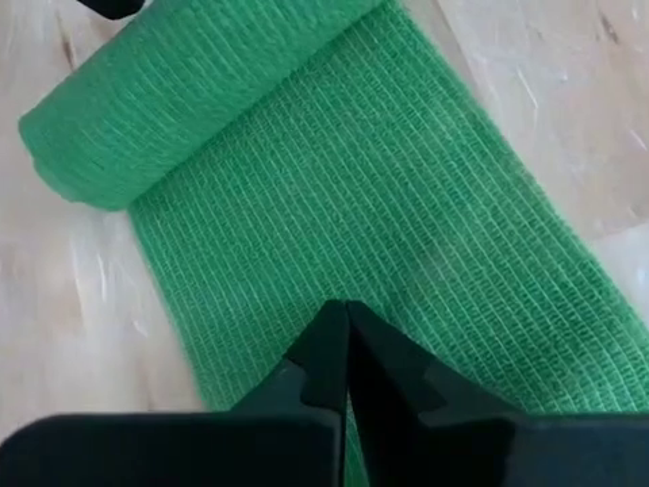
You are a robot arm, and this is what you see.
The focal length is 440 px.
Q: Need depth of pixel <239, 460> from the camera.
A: About 3.6 cm
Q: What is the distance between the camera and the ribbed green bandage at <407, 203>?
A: About 10.9 cm
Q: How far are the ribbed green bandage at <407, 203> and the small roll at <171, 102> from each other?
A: About 6.3 cm
